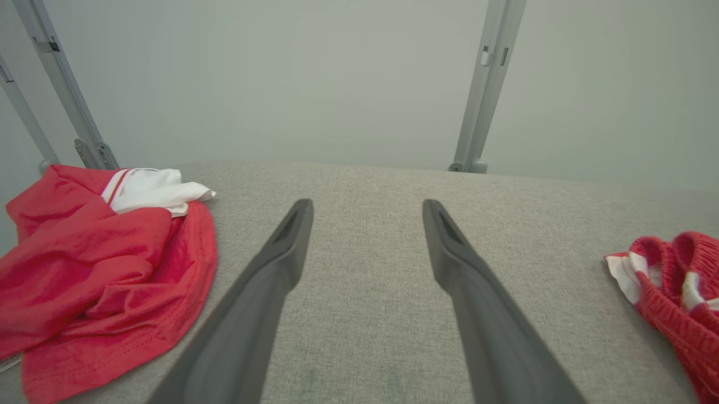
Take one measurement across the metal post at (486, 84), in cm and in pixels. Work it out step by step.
Actual size ≈ 7.0 cm
Opposite edges: (471, 81), (501, 88)
Apparent size = √((501 − 471)² + (88 − 81)²) = 31 px
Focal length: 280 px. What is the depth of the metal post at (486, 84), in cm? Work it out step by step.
Distance = focal length × actual size / apparent size = 280 × 7.0 / 31 = 63.2 cm
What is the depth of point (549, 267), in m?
0.23
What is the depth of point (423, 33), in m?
0.54
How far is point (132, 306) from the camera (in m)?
0.17
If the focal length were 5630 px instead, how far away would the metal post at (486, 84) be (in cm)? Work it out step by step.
Distance = focal length × actual size / apparent size = 5630 × 7.0 / 31 = 1271.3 cm
